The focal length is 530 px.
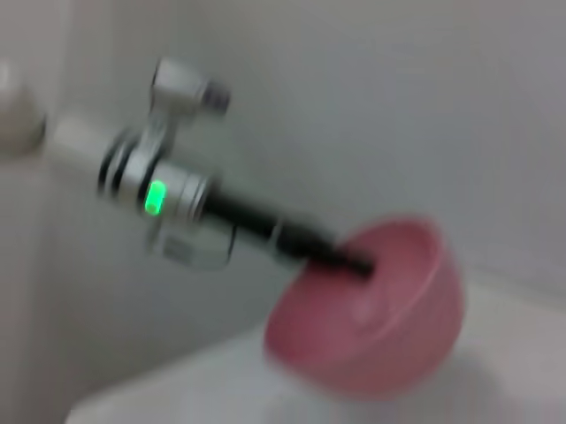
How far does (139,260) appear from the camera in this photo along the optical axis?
3.474 ft

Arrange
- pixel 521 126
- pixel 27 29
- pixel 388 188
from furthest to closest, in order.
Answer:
pixel 27 29 → pixel 388 188 → pixel 521 126

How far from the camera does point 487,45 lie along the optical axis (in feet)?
1.775

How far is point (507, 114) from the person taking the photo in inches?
21.77

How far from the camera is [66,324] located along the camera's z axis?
1.140m

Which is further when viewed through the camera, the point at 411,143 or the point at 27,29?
the point at 27,29

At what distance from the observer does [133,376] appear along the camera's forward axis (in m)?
1.161

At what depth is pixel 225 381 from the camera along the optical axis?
0.633 metres

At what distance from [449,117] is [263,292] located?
54.4 cm

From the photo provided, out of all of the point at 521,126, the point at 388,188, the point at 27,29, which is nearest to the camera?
the point at 521,126

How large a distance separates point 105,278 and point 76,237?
3.97 inches

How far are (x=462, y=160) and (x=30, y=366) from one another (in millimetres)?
1020

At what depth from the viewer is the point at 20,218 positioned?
42.19 inches

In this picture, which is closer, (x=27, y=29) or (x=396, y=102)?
(x=396, y=102)

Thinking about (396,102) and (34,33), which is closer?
(396,102)

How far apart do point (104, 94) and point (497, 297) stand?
0.895 meters

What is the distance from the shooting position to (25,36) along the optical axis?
3.761 feet

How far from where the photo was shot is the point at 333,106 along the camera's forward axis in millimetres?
889

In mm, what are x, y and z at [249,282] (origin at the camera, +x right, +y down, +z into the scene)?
(-76, 135, 1042)

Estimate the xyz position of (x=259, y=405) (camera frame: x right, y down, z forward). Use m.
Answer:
(-0.031, 0.200, 0.558)

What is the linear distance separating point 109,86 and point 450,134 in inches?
30.76

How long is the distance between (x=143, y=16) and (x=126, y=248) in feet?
1.528

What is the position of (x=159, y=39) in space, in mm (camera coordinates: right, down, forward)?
(-262, -353, 1092)
